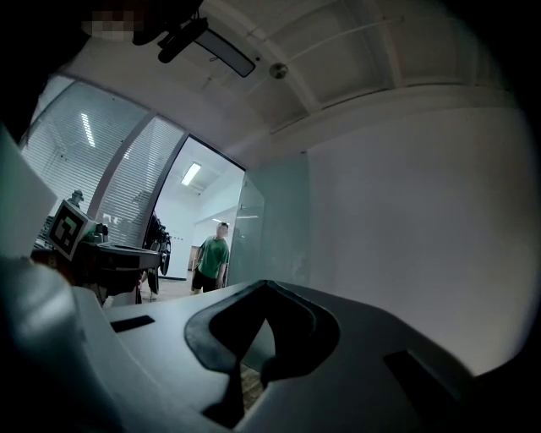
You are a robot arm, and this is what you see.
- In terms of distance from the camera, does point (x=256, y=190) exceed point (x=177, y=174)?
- no
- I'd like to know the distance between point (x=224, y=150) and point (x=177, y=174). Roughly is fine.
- 343cm
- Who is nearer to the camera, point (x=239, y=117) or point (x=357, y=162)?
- point (x=357, y=162)
